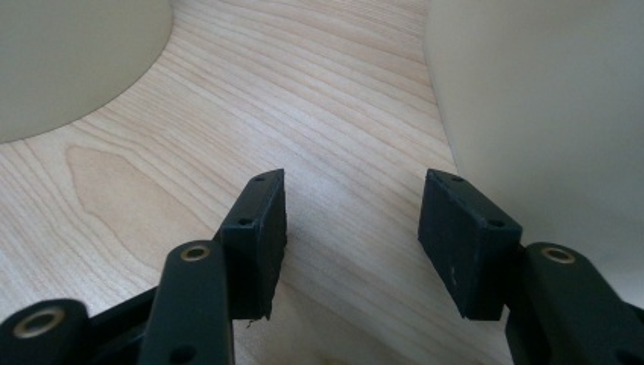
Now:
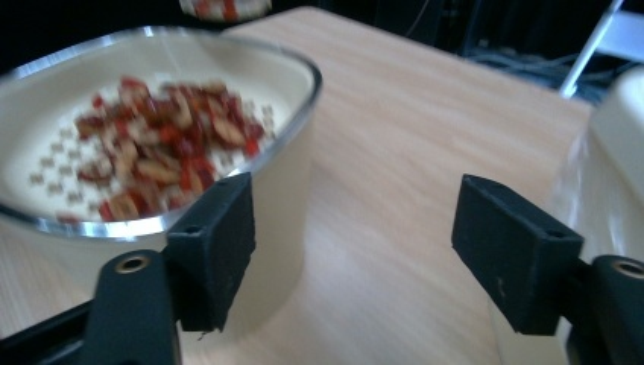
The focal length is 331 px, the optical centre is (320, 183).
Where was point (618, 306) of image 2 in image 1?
on the gripper
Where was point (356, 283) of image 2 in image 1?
[244, 45]
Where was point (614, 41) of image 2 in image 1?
out of view
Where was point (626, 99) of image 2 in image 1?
out of view
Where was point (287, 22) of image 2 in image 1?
out of view
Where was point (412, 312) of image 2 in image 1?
[319, 64]
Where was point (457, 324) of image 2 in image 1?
[380, 68]
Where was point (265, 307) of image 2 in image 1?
[95, 67]
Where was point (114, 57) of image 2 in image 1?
out of view
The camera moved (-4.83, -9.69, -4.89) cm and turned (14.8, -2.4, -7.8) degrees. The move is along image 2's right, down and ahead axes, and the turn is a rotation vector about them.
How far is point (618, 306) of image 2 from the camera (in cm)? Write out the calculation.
In image 1: it moves with the camera, so can't triangulate
Estimated depth ≈ 5.2 cm
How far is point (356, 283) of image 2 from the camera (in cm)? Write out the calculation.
In image 1: (244, 45)
Lens distortion: small
Corrected for the turn = (244, 45) rotated by (-14.8, 2.4, 7.8) degrees = (276, 131)
Parallax in y = 131 − 283 = -152 px
Pixels from centre = 131 − 183 = -52 px
Depth = (focal length × move down − pixels from centre × move ahead) / parallax = (331 × (-9.69) − (-52) × (-4.89)) / (-152) = (-3207.39 − 254.28) / (-152) = -3461.67 / (-152) = 22.8 cm
